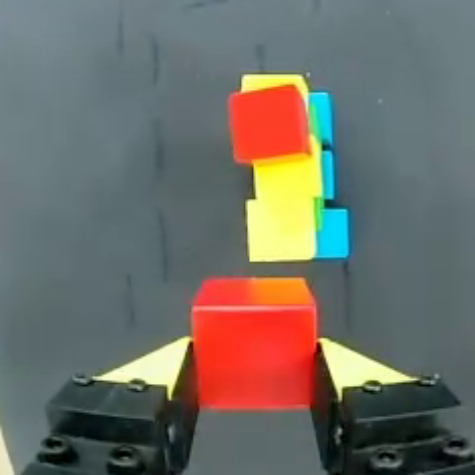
If the camera fired its flash, would the red cube near (254,325) catch less of that light than the yellow cube near (280,226)? Answer: no
For a loop over y counting down from height-1 in top-left-origin pixel coordinates, which is reached first, the yellow cube near (280,226) or the red cube near (254,325)? Answer: the red cube
